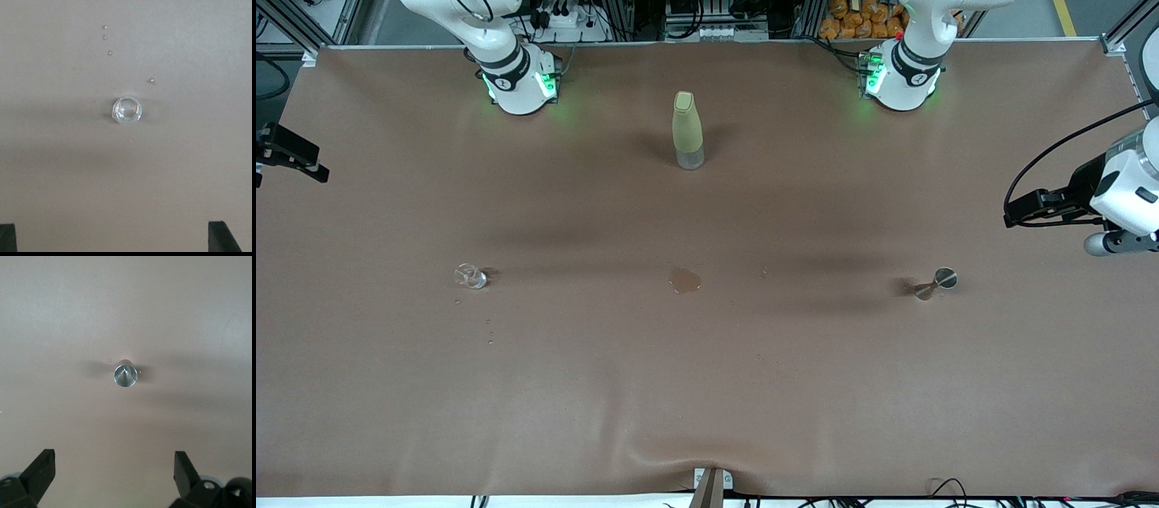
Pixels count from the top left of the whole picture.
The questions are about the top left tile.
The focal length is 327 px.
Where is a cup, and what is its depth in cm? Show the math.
Location: (126, 110)
Edges: (111, 110), (142, 110)
Apparent size = 142 − 111 = 31 px
Actual size ≈ 5.9 cm
Depth = focal length × actual size ÷ apparent size = 327 × 5.9 ÷ 31 = 62.2 cm
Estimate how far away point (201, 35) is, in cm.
61.5
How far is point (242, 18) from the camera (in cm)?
61.0
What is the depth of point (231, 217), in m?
0.664
